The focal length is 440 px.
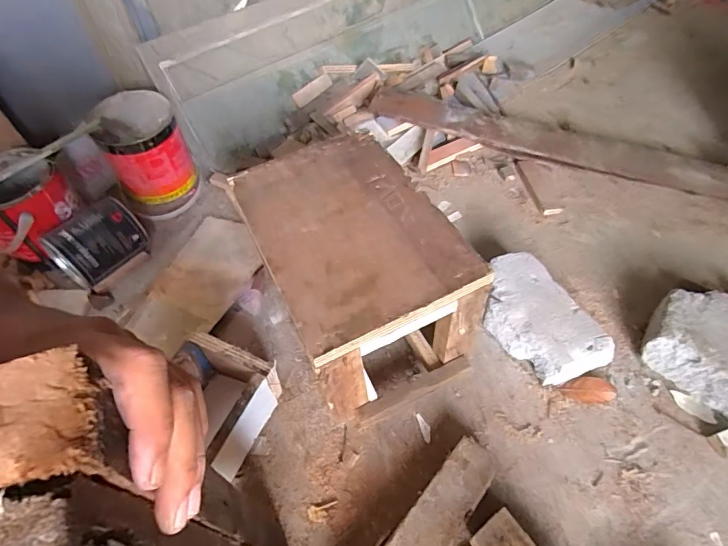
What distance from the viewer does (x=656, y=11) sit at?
4.686ft

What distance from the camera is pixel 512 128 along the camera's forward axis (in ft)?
3.10

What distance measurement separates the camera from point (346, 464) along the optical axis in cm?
59.4

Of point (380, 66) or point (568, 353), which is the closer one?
point (568, 353)

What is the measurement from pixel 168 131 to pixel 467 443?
0.73 meters

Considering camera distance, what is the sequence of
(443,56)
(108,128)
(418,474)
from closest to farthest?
(418,474) < (108,128) < (443,56)

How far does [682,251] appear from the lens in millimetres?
792

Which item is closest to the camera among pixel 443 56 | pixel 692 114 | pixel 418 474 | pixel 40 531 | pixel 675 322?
pixel 40 531

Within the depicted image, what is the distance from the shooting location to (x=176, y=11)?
2.775 ft

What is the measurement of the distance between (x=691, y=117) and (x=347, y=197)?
936 mm

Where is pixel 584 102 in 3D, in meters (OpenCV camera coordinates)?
(0.562, -0.434, 1.120)

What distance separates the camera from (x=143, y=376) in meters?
0.16

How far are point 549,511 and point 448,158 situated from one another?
2.264 feet

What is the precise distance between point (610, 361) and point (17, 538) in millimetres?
711

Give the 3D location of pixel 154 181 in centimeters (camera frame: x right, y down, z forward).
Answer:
(-40.4, -17.6, 84.7)

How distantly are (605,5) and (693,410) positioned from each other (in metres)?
1.34

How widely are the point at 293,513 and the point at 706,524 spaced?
51.4 centimetres

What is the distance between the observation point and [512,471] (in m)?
0.58

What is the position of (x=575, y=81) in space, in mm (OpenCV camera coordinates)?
(558, -505, 1161)

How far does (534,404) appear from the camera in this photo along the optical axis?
0.64 metres

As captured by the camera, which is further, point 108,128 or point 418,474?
point 108,128

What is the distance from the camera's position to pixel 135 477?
0.517ft

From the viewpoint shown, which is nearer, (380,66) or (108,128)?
(108,128)
